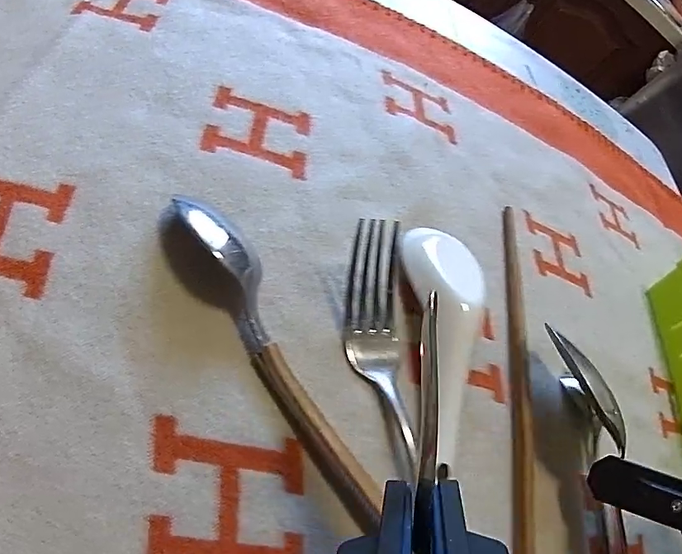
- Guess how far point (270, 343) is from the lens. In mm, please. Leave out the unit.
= 156
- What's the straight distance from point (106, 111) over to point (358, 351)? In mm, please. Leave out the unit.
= 139
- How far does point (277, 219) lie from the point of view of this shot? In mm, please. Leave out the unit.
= 191
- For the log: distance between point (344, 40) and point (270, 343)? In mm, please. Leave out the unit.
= 209
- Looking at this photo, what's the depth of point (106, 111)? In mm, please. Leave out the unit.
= 182
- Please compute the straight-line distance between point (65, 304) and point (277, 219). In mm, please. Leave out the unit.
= 84
